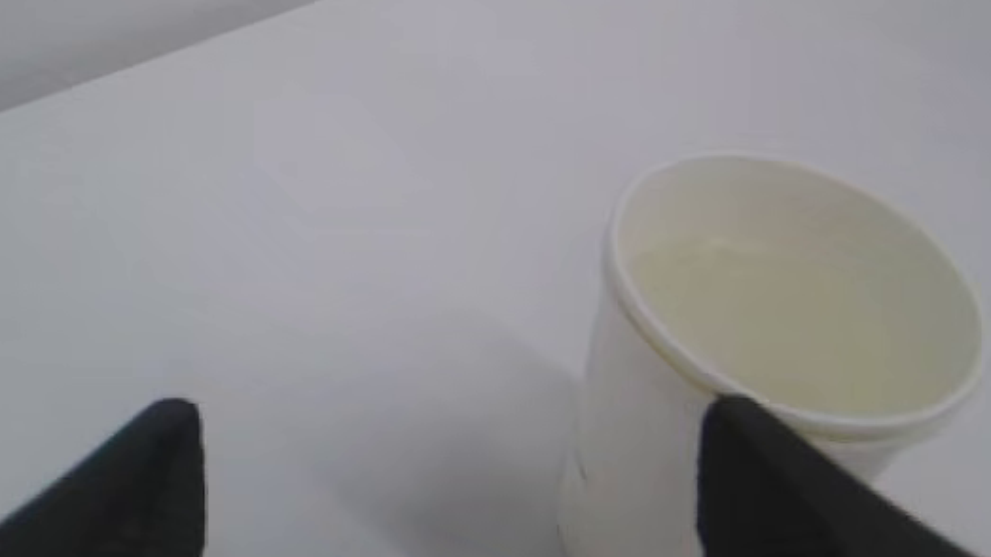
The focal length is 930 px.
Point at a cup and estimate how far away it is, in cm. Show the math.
Position in the image: (628, 508)
Opposite edges: (560, 511), (891, 211)
Apparent size = √((891 − 560)² + (511 − 211)²) = 447 px
Actual size ≈ 10.0 cm
Distance from the camera = focal length × actual size ÷ apparent size = 930 × 10.0 ÷ 447 = 20.8 cm
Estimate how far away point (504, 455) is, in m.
0.237
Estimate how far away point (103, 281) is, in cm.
27.2
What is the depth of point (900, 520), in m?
0.087
